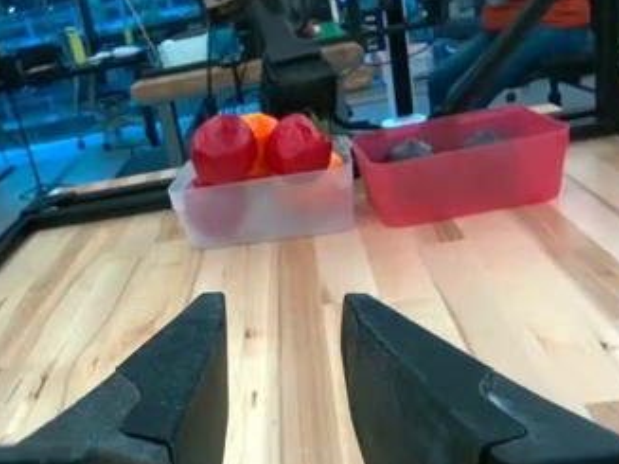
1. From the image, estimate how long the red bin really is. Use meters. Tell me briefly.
Estimated 0.183 meters.
